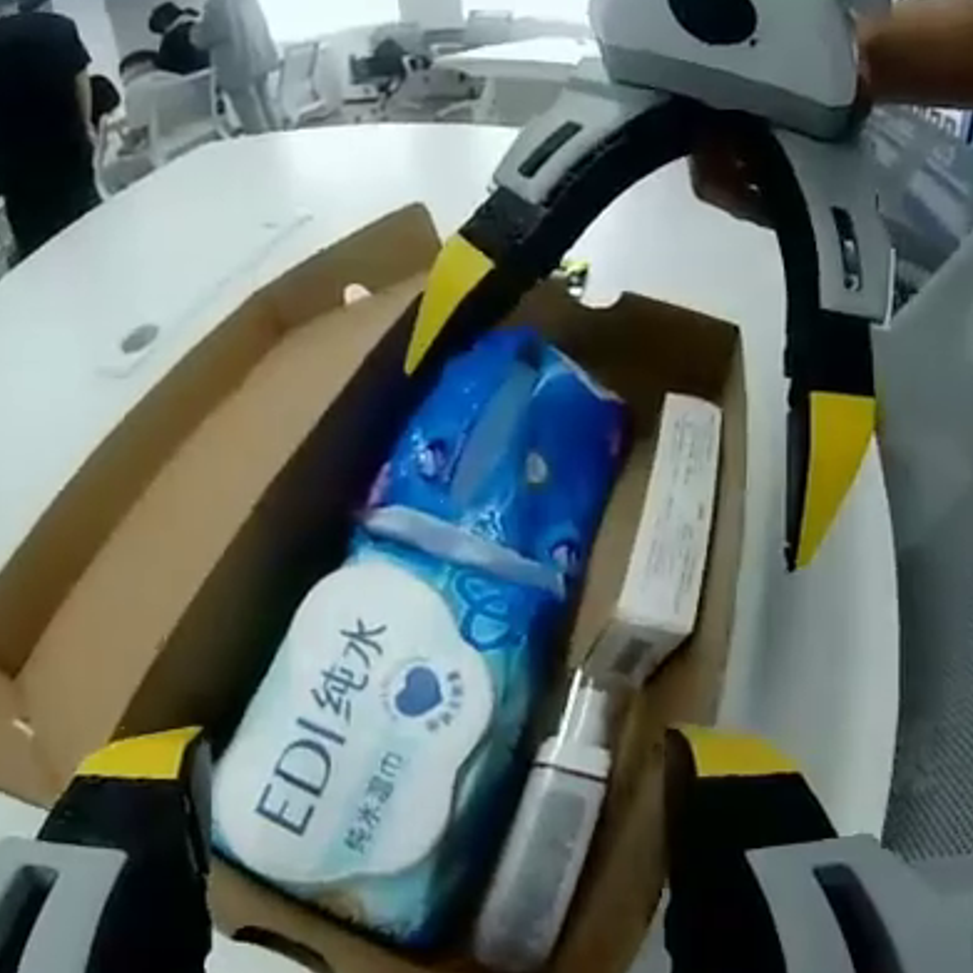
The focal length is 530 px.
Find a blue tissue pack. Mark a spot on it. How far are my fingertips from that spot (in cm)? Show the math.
Where the fingertips would meet: at (415, 712), depth ≈ 12.4 cm
Blue tissue pack: at (367, 777), depth ≈ 14.2 cm
Forward = object depth - fingertip depth = 14.2 - 12.4 = 1.8 cm
Right of the fingertips ≈ -1.5 cm
Down from the fingertips ≈ 2.9 cm
Total distance = √(forward² + right² + down²) = √(1.8² + (-1.5)² + 2.9²) = 3.7 cm
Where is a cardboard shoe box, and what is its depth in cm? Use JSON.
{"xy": [135, 615], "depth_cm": 17.4}
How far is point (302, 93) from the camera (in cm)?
258.2
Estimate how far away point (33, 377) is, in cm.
40.8
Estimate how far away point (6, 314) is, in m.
0.53
